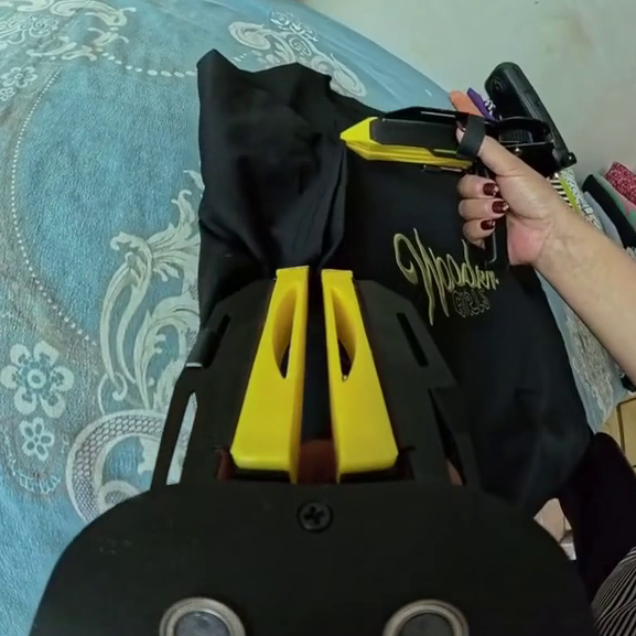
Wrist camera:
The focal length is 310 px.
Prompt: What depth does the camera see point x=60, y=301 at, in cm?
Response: Roughly 13.6 cm

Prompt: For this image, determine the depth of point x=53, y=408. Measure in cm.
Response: Roughly 11.9 cm

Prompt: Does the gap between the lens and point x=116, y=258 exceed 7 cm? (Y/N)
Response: Y

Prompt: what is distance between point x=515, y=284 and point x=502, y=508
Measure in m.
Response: Roughly 0.481 m

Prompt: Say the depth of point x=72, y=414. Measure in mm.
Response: Roughly 125 mm

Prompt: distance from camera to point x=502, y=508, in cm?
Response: Roughly 5.0 cm

